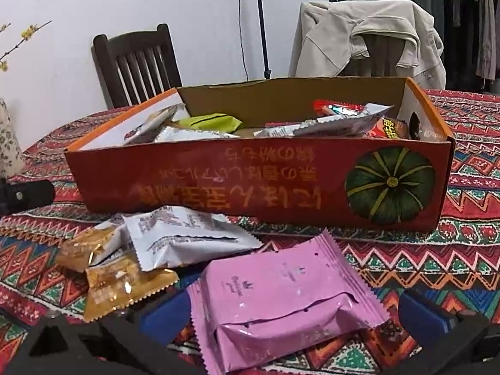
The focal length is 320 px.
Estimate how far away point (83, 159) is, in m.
0.240
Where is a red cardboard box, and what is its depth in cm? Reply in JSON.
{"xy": [252, 185], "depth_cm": 22.2}
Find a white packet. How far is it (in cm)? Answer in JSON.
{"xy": [179, 232], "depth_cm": 20.3}
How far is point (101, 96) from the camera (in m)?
0.807
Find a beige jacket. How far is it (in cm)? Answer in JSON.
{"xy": [333, 38], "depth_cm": 101.6}
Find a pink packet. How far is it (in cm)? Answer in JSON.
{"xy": [282, 293], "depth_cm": 14.3}
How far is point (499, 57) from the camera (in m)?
2.354
